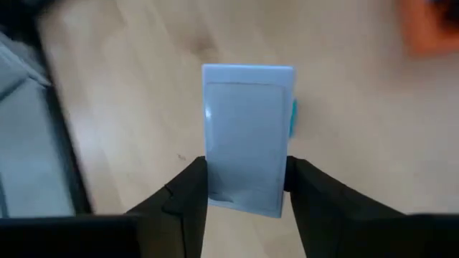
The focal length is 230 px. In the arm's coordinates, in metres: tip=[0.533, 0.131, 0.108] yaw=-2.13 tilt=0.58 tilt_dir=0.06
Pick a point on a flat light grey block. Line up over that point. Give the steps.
Flat light grey block: at (247, 143)
Where the gripper would land: (250, 166)
Offset right in the picture ≈ 0.004 m
Offset up in the picture ≈ 0.010 m
Picture right, in the arm's axes = (cos(yaw), sin(yaw)) = (cos(-2.13), sin(-2.13)) = (-0.531, -0.848)
Picture up, in the arm's axes = (-sin(yaw), cos(yaw)) = (0.848, -0.531)
Move = offset right × picture right + offset up × picture up = 0.004 × (-0.531, -0.848) + 0.010 × (0.848, -0.531) = (0.006, -0.009) m
Target = tip + move = (0.533, 0.131) + (0.006, -0.009) = (0.539, 0.122) m
Distance to move = √(0.006² + (-0.009)²) = 0.011 m
Lined up before moving (within 0.02 m)? 0.011 < 0.02, so yes
